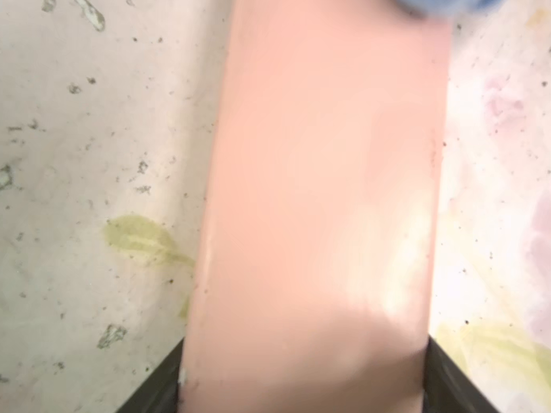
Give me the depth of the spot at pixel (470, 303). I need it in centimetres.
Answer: Approx. 11.2 centimetres.
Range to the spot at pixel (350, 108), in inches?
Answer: Approx. 3.2 inches.
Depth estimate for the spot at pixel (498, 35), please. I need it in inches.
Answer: Approx. 4.6 inches.
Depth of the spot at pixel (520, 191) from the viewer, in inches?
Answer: Approx. 4.5 inches.
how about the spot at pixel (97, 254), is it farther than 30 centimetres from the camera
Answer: No.
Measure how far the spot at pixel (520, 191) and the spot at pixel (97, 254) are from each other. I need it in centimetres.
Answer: Approx. 18.1 centimetres.
